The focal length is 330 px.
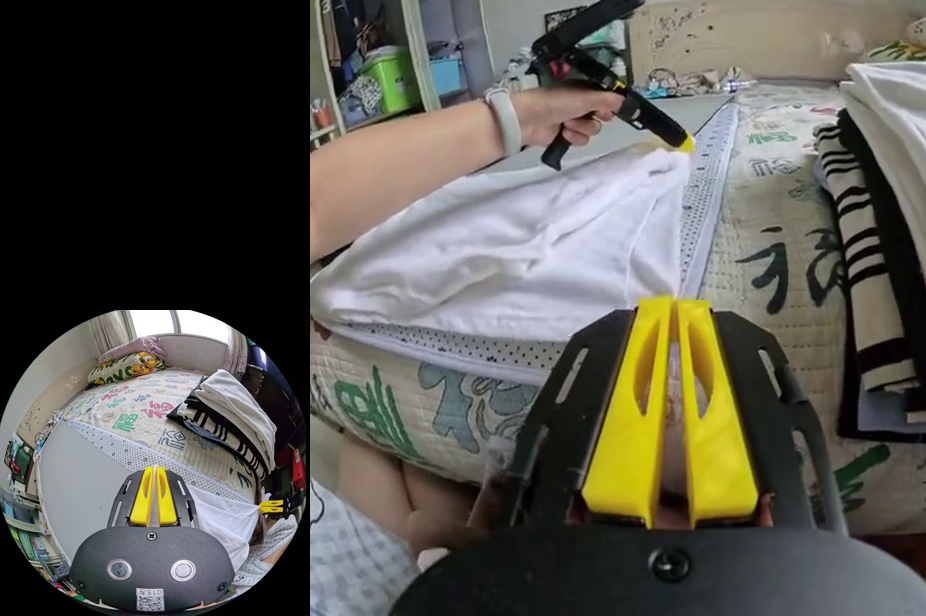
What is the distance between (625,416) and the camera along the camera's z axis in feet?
0.253

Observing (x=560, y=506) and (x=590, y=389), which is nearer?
(x=560, y=506)

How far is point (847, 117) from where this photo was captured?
32.5 centimetres

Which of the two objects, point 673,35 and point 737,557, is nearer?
point 737,557

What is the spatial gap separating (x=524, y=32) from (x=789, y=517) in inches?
119.10

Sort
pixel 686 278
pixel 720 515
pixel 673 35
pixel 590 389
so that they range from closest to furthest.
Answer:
pixel 720 515, pixel 590 389, pixel 686 278, pixel 673 35

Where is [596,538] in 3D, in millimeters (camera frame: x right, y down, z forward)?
(-5, 39, 49)

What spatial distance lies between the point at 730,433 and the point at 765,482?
14mm

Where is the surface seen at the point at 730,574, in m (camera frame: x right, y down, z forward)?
(0.016, 0.042, 0.040)

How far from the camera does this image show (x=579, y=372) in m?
0.090

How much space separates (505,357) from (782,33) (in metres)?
2.454

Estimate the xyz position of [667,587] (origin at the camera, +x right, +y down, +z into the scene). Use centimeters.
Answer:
(0.6, 4.3, 4.1)

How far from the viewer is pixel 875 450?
171 mm

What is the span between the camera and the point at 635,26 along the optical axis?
5.877 feet

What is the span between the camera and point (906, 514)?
0.575 ft

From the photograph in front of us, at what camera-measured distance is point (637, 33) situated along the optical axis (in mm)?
1818

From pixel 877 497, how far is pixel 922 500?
0.047m

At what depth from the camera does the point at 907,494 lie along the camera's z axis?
17.0 centimetres

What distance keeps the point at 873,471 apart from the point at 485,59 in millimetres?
3248

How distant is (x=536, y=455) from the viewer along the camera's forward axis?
0.071 meters

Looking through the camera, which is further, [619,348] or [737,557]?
[619,348]

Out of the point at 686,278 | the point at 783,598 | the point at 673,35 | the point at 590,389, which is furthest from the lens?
the point at 673,35
